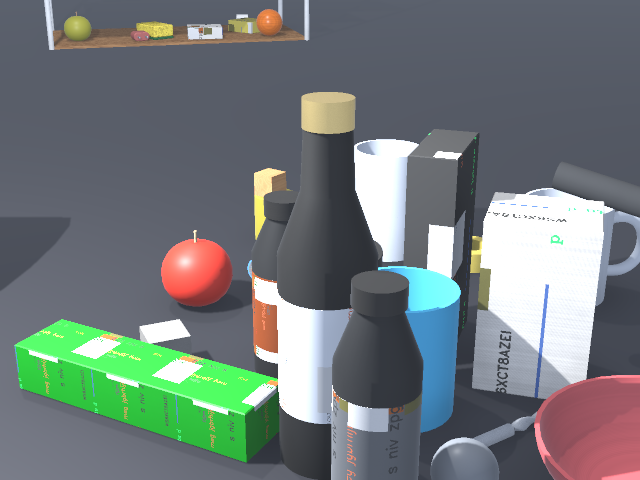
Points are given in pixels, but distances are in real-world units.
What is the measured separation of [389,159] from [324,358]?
1.187 ft

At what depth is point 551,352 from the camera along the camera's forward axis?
2.051 ft

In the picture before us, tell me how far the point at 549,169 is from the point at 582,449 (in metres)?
0.679

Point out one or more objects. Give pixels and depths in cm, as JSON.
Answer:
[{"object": "box", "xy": [152, 388], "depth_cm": 58.5}]

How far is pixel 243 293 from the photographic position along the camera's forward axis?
81.0 cm

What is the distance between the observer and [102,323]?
75.2 centimetres

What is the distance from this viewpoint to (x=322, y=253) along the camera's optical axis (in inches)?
19.71

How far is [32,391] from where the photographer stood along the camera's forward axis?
0.646 metres

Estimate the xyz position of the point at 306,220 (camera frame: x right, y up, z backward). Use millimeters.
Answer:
(-8, 11, -504)

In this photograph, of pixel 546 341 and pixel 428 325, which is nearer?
pixel 428 325

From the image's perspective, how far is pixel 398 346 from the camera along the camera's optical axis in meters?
0.456

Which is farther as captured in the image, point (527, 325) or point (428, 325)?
point (527, 325)

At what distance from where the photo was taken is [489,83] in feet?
5.721

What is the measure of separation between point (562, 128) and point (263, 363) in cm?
89.0

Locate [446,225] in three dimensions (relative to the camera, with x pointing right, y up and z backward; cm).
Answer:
(9.1, 1.0, -64.6)

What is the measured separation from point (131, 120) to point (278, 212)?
88.1 centimetres

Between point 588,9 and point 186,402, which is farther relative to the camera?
point 588,9

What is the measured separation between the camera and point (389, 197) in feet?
2.816
